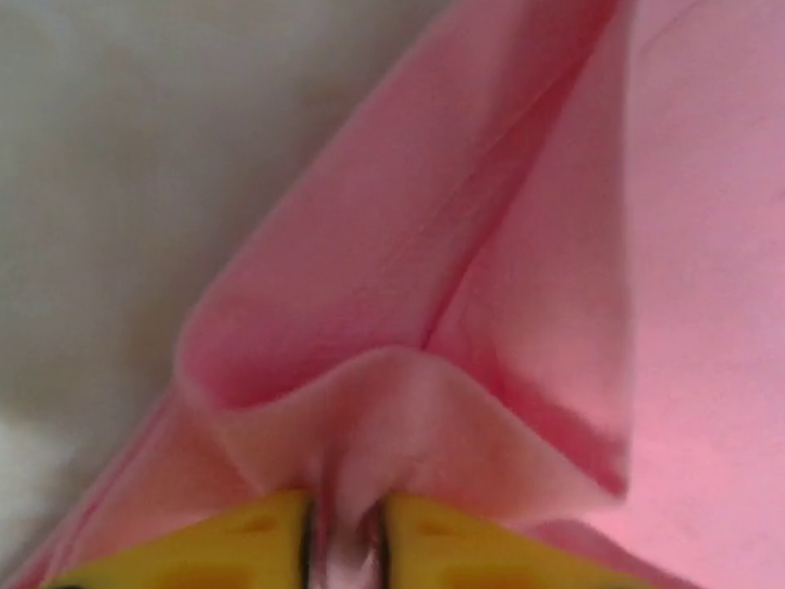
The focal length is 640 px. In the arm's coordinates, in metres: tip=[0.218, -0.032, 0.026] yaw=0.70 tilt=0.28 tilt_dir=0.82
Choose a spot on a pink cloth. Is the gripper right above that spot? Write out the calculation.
Pink cloth: at (593, 211)
Going straight down, the gripper lands at: (347, 523)
Gap right in the picture ≈ 0.037 m
Gap up in the picture ≈ 0.043 m
Picture right, in the arm's axes = (cos(yaw), sin(yaw)) = (cos(0.70), sin(0.70)) = (0.765, 0.644)
Picture up, in the arm's axes = (-sin(yaw), cos(yaw)) = (-0.644, 0.765)
Move = gap right × picture right + gap up × picture up = 0.037 × (0.765, 0.644) + 0.043 × (-0.644, 0.765) = (0.001, 0.057) m
Goal = tip + move = (0.218, -0.032) + (0.001, 0.057) = (0.219, 0.025) m
Distance to move = √(0.001² + 0.057²) = 0.057 m
Lined up (within 0.02 m)? 0.057 ≥ 0.02, so no
